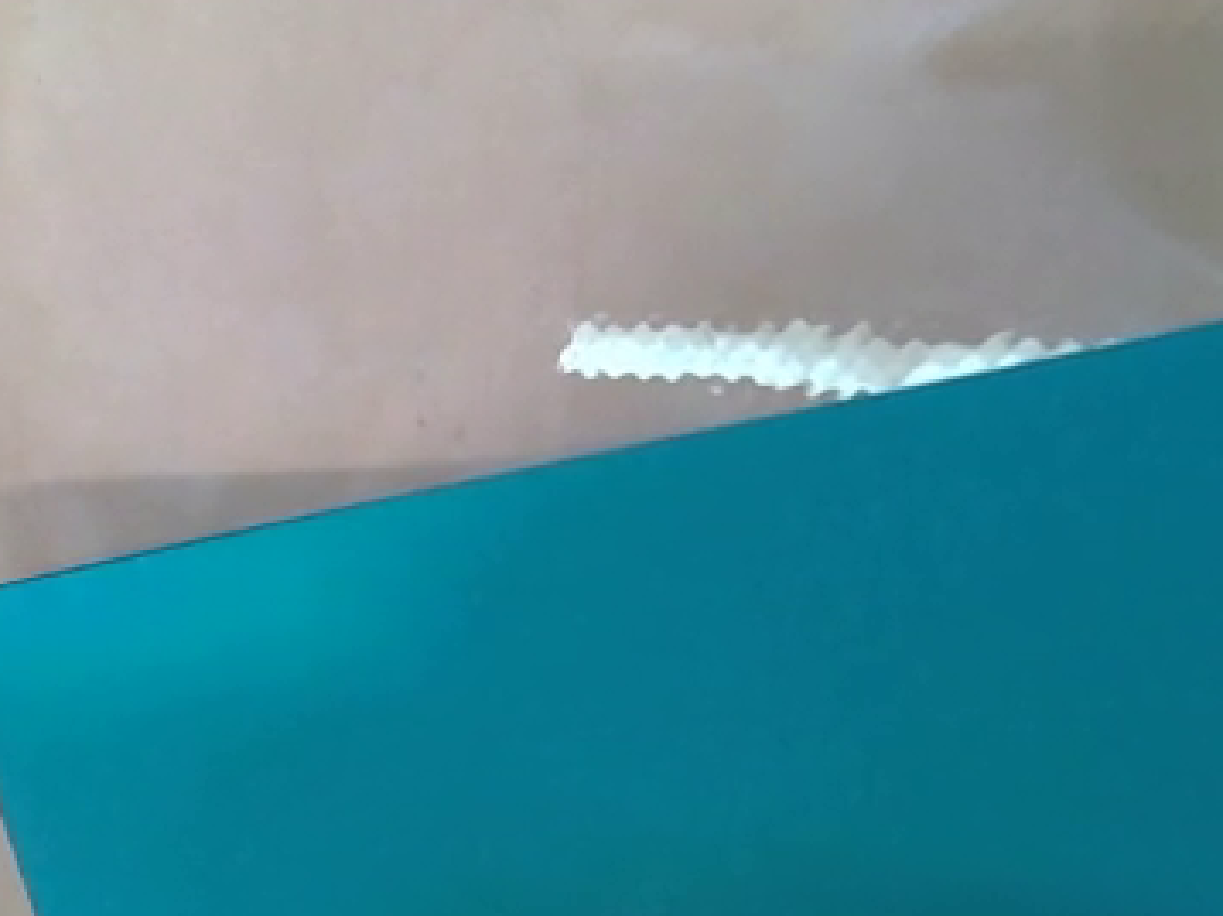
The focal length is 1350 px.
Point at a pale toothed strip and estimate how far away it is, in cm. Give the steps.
Position in the image: (807, 357)
Edge pixels: (561, 358), (1033, 358)
Size in pixels = 1033 - 561 = 472 px
Real size ≈ 2.6 cm
Depth = focal length · real size / size in pixels = 1350 · 2.6 / 472 = 7.4 cm
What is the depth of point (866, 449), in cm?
6.9
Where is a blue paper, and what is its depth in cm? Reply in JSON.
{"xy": [876, 774], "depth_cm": 7.3}
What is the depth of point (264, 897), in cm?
10.2
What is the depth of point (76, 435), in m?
0.10
